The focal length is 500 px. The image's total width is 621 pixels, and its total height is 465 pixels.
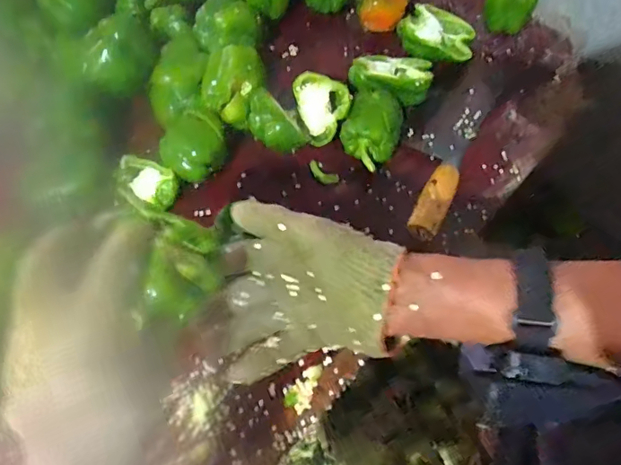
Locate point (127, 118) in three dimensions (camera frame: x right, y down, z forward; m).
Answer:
(-0.201, -0.126, 0.554)

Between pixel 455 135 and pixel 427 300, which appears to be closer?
pixel 427 300

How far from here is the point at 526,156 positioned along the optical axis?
0.54m

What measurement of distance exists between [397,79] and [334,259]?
0.29 metres

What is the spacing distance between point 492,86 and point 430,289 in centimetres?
35.9

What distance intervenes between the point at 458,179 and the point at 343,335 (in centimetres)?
25.3

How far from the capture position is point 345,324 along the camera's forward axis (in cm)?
33.4

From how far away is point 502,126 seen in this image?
0.55 meters

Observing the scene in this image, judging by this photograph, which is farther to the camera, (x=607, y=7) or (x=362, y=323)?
(x=607, y=7)

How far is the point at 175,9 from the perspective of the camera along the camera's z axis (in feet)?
1.91

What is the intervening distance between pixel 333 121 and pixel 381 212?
111 millimetres

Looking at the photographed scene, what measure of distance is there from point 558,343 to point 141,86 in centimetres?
48.2

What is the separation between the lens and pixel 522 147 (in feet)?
1.77

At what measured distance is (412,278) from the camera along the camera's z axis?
32.0cm

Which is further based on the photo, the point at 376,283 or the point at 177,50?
the point at 177,50

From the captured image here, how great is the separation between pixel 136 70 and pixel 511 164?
1.376 ft

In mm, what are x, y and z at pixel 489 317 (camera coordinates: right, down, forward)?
(112, 53, 312)

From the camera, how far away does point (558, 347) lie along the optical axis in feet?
1.01

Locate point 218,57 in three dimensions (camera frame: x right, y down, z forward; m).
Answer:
(-0.100, -0.190, 0.540)

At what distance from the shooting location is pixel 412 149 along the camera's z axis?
0.55 metres

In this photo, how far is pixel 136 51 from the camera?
1.751 feet
